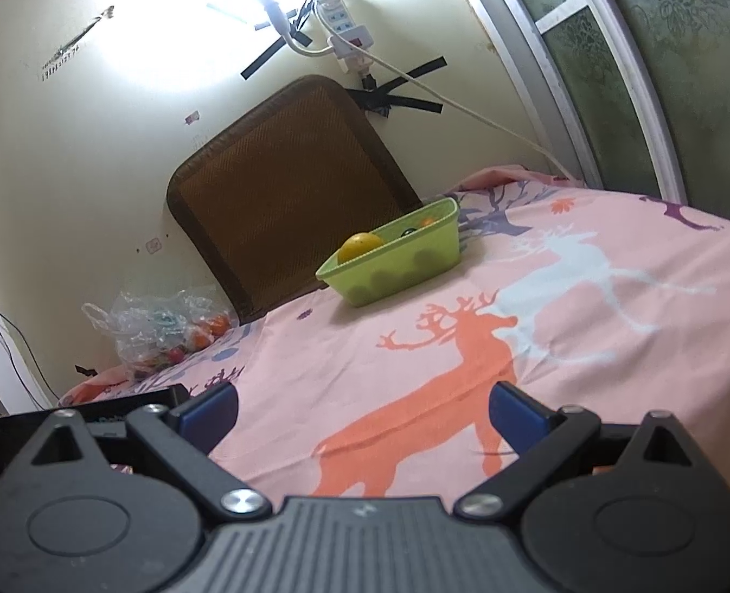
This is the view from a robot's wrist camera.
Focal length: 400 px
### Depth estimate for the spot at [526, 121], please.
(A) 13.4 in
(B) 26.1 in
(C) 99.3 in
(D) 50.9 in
(B) 26.1 in

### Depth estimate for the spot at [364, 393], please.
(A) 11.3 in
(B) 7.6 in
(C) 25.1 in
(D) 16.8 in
(A) 11.3 in

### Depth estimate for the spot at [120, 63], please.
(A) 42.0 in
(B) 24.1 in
(B) 24.1 in

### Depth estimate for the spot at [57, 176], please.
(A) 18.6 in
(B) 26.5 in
(B) 26.5 in

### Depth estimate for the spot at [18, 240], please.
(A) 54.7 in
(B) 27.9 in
(B) 27.9 in

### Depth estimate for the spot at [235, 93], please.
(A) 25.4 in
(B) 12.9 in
(A) 25.4 in

